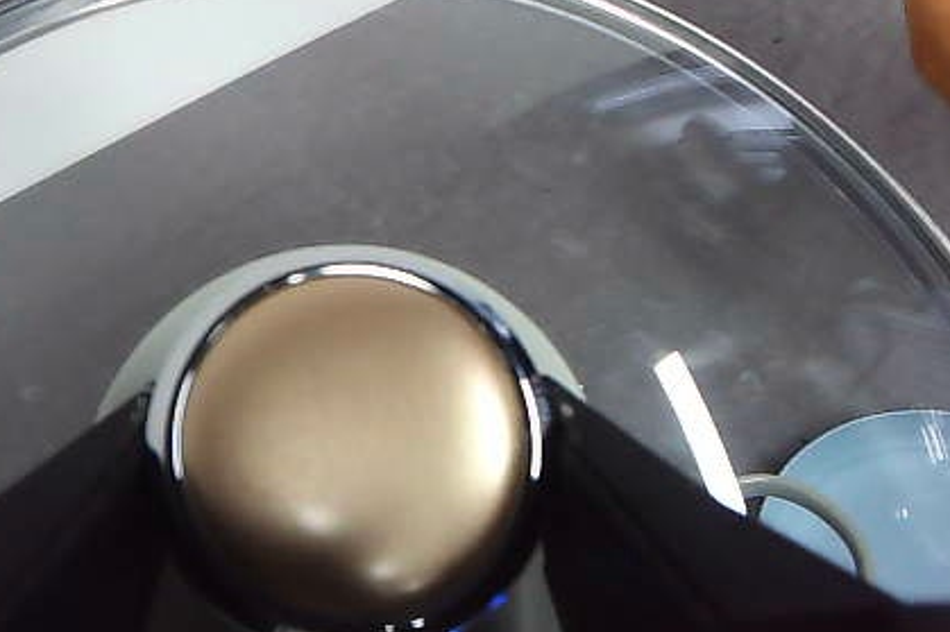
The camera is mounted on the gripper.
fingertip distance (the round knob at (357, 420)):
3.3 cm.
